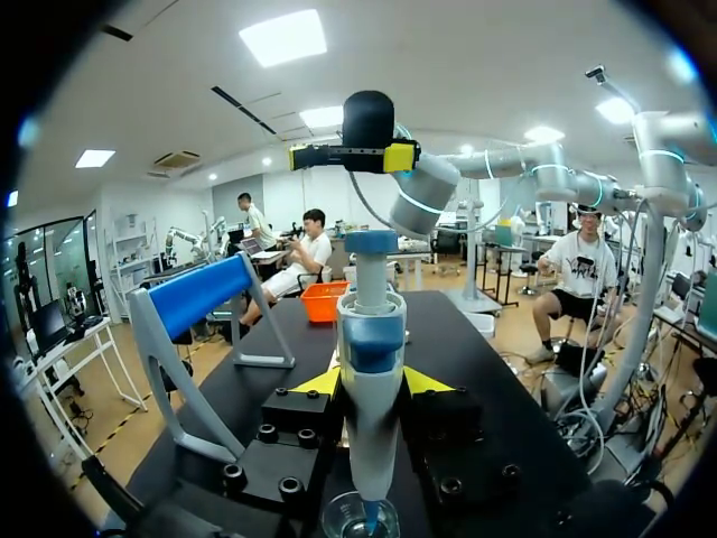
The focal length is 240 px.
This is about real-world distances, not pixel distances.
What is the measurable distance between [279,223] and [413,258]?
439.4cm

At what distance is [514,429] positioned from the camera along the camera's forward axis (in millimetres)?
268

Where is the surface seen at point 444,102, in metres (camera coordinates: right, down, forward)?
(0.989, -2.352, 2.381)

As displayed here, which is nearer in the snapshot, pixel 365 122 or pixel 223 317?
pixel 365 122

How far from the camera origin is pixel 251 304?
220.3cm

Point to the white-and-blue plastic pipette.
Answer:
(371,336)

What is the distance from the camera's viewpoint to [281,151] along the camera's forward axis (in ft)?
12.330

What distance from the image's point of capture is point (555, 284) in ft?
10.462

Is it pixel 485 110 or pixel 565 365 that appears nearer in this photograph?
pixel 565 365

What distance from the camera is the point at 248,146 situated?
3.274 meters

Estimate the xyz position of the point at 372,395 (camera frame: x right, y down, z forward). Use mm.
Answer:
(1, 41, 78)

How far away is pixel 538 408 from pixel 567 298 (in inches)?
60.60

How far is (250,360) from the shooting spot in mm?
502

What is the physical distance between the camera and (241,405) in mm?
370

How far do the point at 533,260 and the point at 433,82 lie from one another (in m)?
3.228

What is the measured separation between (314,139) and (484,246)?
3.162m

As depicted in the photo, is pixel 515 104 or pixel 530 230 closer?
pixel 515 104

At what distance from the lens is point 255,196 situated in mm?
5252
